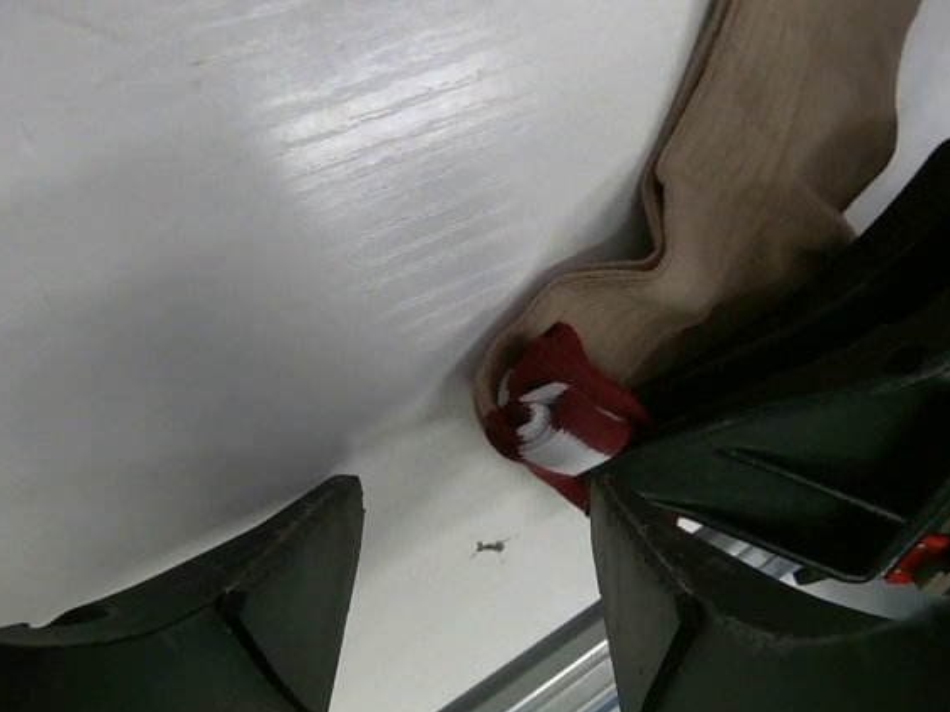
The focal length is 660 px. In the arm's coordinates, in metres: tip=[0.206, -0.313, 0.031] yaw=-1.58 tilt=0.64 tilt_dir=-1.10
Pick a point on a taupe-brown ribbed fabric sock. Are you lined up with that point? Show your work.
Taupe-brown ribbed fabric sock: pixel (778, 134)
Going straight down, the gripper lands at: (429, 438)
Gap right in the image ≈ 0.100 m
Gap up in the image ≈ 0.061 m
Image right, in the arm's axes = (cos(yaw), sin(yaw)) = (cos(-1.58), sin(-1.58)) = (-0.009, -1.000)
Image up, in the arm's axes = (-sin(yaw), cos(yaw)) = (1.000, -0.009)
Move = gap right · image right + gap up · image up = 0.100 · (-0.009, -1.000) + 0.061 · (1.000, -0.009) = (0.060, -0.101) m
Goal = tip + move = (0.206, -0.313) + (0.060, -0.101) = (0.266, -0.414) m
Length of the move = √(0.060² + (-0.101)²) = 0.117 m
Lined up (within 0.02 m)? 0.117 ≥ 0.02, so no
